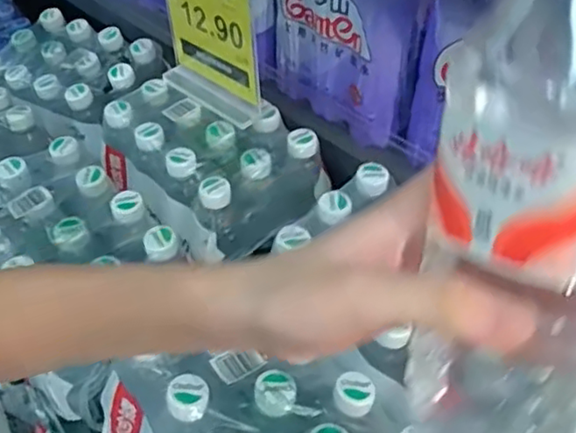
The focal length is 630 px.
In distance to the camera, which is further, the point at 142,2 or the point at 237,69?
the point at 142,2

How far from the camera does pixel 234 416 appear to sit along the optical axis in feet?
1.591

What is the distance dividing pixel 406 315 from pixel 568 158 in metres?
0.071

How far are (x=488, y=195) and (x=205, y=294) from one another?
0.121 m

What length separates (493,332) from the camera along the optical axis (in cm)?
21.0

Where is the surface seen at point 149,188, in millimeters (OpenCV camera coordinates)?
(-162, -33, 720)

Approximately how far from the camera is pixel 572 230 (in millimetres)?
198

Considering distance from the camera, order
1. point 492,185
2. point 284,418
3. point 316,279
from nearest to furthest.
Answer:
point 492,185, point 316,279, point 284,418

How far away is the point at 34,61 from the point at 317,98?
44.1 centimetres

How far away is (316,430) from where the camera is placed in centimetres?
48.2

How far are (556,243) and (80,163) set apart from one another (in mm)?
601

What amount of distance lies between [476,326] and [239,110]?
550mm

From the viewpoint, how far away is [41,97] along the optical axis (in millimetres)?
833

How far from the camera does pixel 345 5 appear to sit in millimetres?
636

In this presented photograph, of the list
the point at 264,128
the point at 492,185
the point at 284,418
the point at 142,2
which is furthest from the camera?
the point at 142,2

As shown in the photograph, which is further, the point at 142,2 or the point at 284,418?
the point at 142,2

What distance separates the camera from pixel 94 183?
662mm

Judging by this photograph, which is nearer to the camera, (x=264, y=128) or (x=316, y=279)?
(x=316, y=279)

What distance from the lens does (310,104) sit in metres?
0.753

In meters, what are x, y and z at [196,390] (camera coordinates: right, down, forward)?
(-0.072, 0.133, 0.490)

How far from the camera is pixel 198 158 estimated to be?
2.275 ft

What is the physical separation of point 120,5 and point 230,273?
881 mm

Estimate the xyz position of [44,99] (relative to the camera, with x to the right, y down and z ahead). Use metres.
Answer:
(-0.335, -0.160, 0.833)
